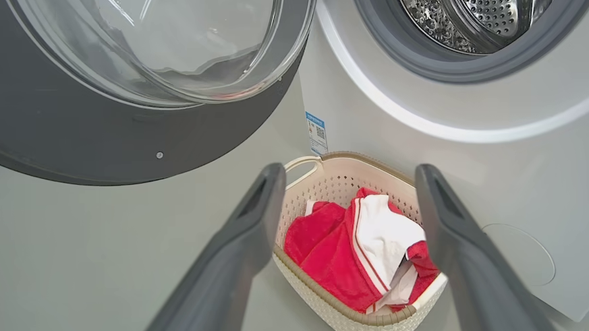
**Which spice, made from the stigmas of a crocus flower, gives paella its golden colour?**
Saffron

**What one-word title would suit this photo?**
Laundry

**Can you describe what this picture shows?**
A gripper reaches towards a cream basket of red and white fabric beside a front-loading washing machine with its round door open.

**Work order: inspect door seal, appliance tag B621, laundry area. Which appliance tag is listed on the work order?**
The appliance tag listed is B621.

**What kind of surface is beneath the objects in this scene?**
A plain, pale grey surface

**Which one is deeper in the image, the surface at (x=465, y=152) or the washing machine at (x=579, y=170)?**
surface at (x=465, y=152)

